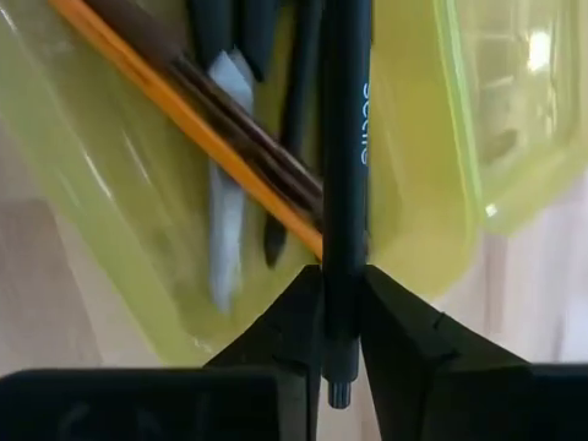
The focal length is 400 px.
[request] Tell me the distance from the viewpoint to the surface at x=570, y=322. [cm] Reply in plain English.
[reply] 30.9 cm or so.
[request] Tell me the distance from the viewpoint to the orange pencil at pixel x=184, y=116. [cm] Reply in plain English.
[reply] 13.8 cm or so.
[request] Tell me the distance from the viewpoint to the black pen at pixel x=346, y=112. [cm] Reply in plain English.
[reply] 8.4 cm or so.
